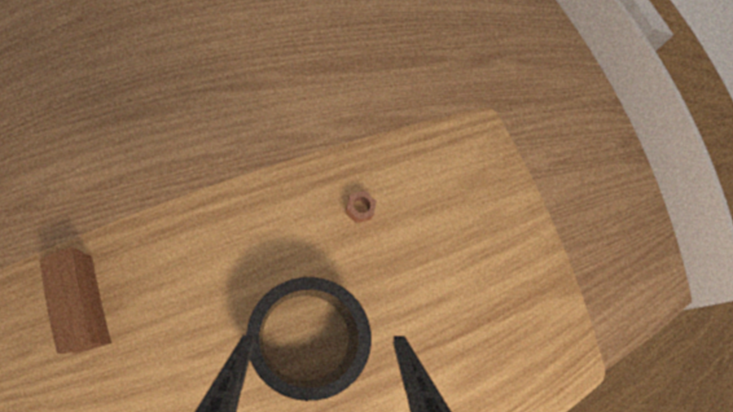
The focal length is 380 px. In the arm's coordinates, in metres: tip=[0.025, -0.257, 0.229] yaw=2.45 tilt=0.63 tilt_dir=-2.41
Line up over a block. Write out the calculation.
Block: pixel (74, 301)
Spot straight below the gripper: (303, 337)
Offset right in the picture ≈ -0.199 m
Offset up in the picture ≈ 0.018 m
Picture right, in the arm's axes = (cos(yaw), sin(yaw)) = (cos(2.45), sin(2.45)) = (-0.770, 0.638)
Picture up, in the arm's axes = (-sin(yaw), cos(yaw)) = (-0.638, -0.770)
Move = offset right × picture right + offset up × picture up = -0.199 × (-0.770, 0.638) + 0.018 × (-0.638, -0.770) = (0.142, -0.141) m
Target = tip + move = (0.025, -0.257) + (0.142, -0.141) = (0.167, -0.398) m
Distance to move = √(0.142² + (-0.141)²) = 0.200 m
Lined up before moving (within 0.02 m)? 0.200 ≥ 0.02, so no
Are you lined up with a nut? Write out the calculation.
Nut: pixel (361, 198)
Spot straight below the gripper: (303, 337)
Offset right in the picture ≈ 0.053 m
Offset up in the picture ≈ 0.127 m
Picture right, in the arm's axes = (cos(yaw), sin(yaw)) = (cos(2.45), sin(2.45)) = (-0.770, 0.638)
Picture up, in the arm's axes = (-sin(yaw), cos(yaw)) = (-0.638, -0.770)
Move = offset right × picture right + offset up × picture up = 0.053 × (-0.770, 0.638) + 0.127 × (-0.638, -0.770) = (-0.122, -0.064) m
Target = tip + move = (0.025, -0.257) + (-0.122, -0.064) = (-0.097, -0.321) m
Distance to move = √((-0.122)² + (-0.064)²) = 0.138 m
Lined up (within 0.02 m)? 0.138 ≥ 0.02, so no
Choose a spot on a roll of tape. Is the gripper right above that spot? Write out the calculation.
Roll of tape: pixel (354, 346)
Spot straight below the gripper: (303, 337)
Offset right in the picture ≈ 0.039 m
Offset up in the picture ≈ -0.008 m
Picture right, in the arm's axes = (cos(yaw), sin(yaw)) = (cos(2.45), sin(2.45)) = (-0.770, 0.638)
Picture up, in the arm's axes = (-sin(yaw), cos(yaw)) = (-0.638, -0.770)
Move = offset right × picture right + offset up × picture up = 0.039 × (-0.770, 0.638) + (-0.008) × (-0.638, -0.770) = (-0.025, 0.031) m
Target = tip + move = (0.025, -0.257) + (-0.025, 0.031) = (0.000, -0.226) m
Distance to move = √((-0.025)² + 0.031²) = 0.040 m
Lined up (within 0.02 m)? 0.040 ≥ 0.02, so no
